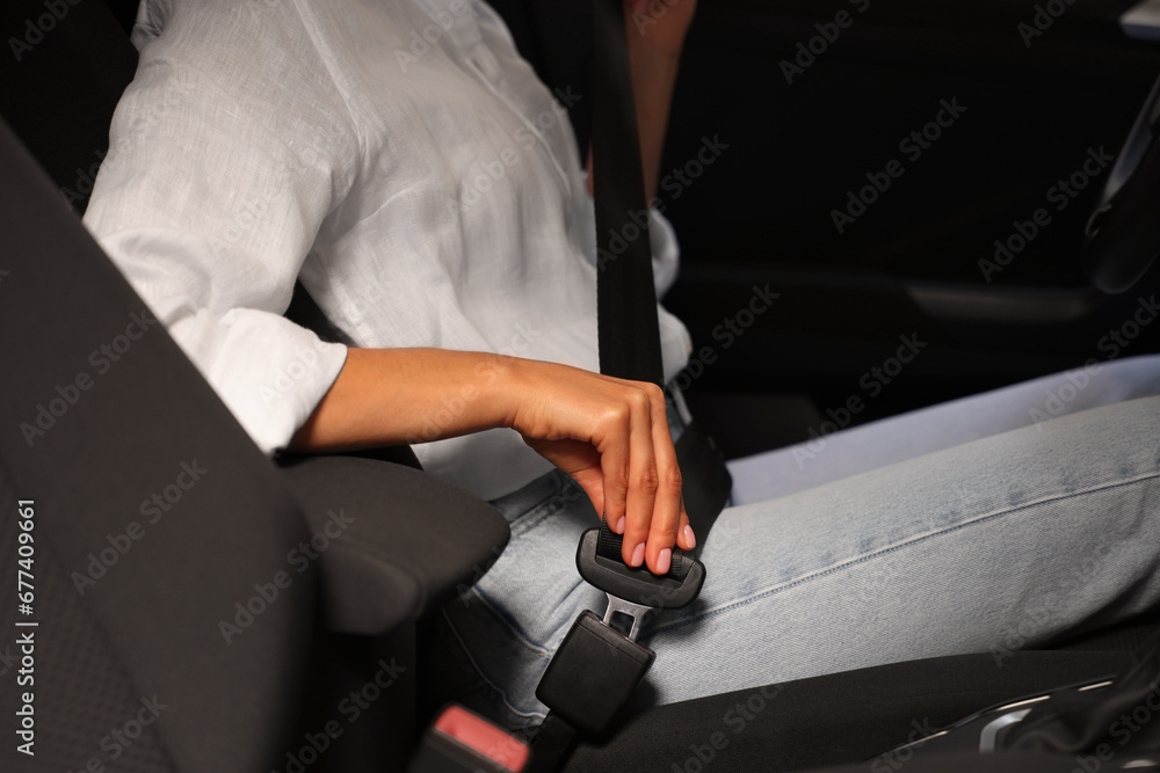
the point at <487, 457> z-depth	60.9 cm
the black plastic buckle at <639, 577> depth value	52.9 cm
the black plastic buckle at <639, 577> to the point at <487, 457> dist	12.7 cm
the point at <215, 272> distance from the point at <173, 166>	5.5 cm
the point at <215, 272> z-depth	48.3 cm
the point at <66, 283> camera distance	39.4 cm
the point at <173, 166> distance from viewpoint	49.1 cm
